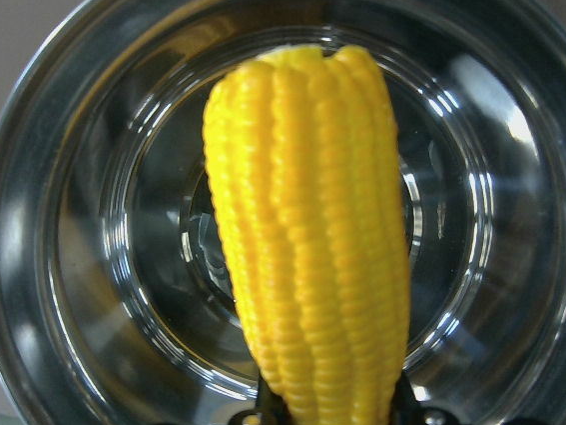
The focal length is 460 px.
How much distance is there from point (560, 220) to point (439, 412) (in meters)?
0.116

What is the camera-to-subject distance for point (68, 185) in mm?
186

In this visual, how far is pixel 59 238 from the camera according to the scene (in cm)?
18.9

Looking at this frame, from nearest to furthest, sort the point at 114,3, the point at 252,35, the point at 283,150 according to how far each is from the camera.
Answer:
the point at 283,150, the point at 114,3, the point at 252,35

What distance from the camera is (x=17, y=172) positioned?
0.163m

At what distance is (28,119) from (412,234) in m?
0.197

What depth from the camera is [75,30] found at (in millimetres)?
154

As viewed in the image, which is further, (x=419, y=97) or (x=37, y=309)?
(x=419, y=97)

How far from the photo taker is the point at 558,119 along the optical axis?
0.555 ft

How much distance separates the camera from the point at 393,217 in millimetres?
112

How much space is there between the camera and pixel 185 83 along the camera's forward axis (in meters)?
0.219

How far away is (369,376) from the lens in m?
0.117

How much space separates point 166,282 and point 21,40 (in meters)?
0.169

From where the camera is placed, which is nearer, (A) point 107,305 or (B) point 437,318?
(A) point 107,305

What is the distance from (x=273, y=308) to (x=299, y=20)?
13.1cm

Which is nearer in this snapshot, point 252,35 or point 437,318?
point 252,35

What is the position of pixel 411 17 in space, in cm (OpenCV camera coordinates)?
(4.9, -7.4, 17.3)

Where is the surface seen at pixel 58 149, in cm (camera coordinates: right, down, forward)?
(-8.3, -2.3, 17.2)

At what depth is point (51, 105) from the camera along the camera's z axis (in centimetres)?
16.3

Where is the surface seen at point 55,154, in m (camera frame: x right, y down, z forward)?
(-0.084, -0.021, 0.172)

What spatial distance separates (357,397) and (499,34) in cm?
13.3

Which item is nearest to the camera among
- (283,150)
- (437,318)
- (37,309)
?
(283,150)

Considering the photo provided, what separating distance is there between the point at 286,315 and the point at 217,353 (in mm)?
160
